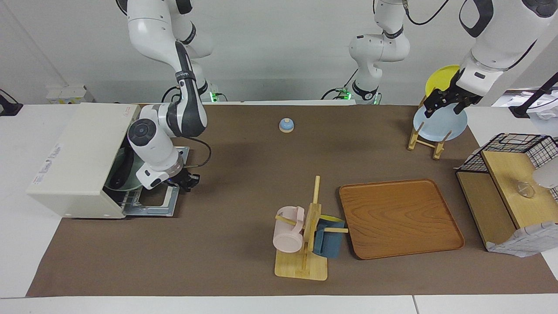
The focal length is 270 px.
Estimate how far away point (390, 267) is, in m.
0.84
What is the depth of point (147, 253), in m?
0.85
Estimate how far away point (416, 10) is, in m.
1.52
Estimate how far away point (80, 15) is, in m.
1.48
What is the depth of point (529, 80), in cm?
204.9
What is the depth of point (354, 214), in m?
0.92
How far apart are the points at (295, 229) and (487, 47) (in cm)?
58.6
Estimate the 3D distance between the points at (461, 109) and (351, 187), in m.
0.42
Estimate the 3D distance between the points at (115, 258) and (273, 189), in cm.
55.2
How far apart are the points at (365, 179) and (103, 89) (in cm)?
187.5
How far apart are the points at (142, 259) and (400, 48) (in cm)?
123.2
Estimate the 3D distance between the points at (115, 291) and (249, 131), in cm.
71.2
